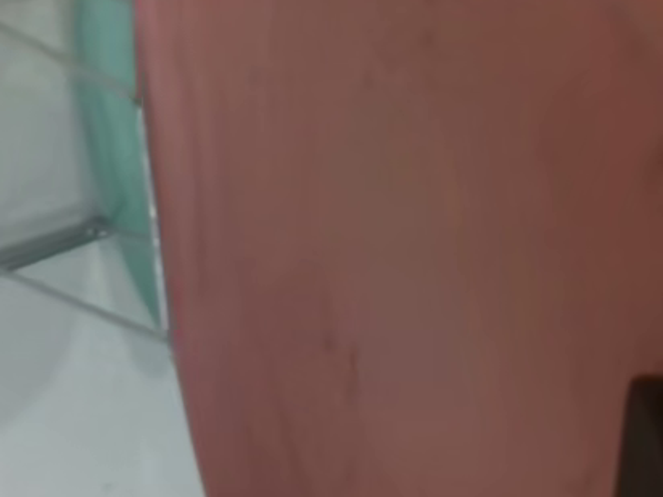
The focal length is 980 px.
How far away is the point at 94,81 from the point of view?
0.30 m

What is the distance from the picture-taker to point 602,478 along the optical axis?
7.19 inches

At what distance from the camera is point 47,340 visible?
0.33 m

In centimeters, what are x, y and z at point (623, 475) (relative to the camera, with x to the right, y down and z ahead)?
(3.7, 2.9, 12.6)

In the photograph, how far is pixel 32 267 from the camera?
0.32 metres

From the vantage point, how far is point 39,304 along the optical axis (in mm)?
323

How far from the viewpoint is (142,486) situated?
373 millimetres

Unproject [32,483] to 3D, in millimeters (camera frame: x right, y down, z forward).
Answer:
(-102, 80, 340)

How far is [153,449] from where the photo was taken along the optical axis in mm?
372

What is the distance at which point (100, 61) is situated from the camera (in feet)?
0.99

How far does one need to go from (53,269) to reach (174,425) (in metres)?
0.09

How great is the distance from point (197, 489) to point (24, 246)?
0.429 ft

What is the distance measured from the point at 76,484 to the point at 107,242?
0.292 feet

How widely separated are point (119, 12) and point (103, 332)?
114mm

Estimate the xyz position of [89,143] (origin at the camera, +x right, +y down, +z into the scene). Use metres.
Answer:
(-0.078, -0.034, 0.316)

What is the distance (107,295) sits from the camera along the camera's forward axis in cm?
34.0
